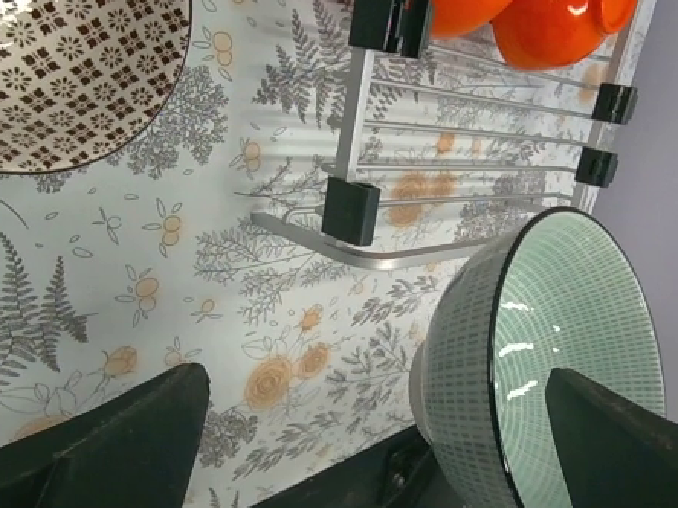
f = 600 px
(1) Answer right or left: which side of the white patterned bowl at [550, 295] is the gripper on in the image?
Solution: left
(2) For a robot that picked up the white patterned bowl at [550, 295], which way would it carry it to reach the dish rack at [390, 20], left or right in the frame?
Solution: left
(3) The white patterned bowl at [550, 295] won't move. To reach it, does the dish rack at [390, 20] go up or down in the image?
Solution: down
